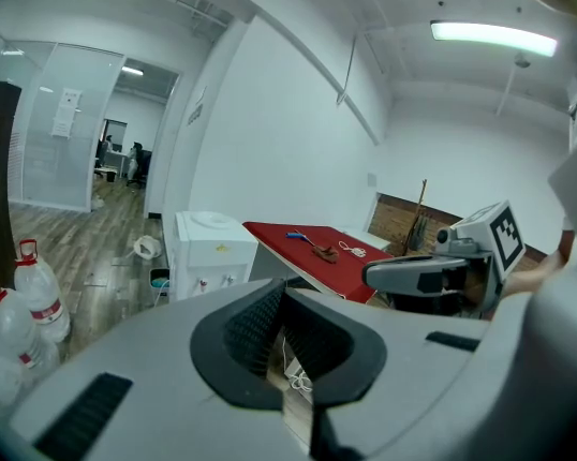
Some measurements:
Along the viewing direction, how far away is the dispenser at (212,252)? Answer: Approx. 20.6 in
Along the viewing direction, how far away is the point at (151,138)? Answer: Approx. 132.1 in
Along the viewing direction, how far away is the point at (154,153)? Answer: Approx. 73.0 in
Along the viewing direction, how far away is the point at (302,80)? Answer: Approx. 36.6 in
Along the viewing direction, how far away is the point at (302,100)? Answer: Approx. 39.5 in
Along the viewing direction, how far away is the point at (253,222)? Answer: Approx. 44.7 in
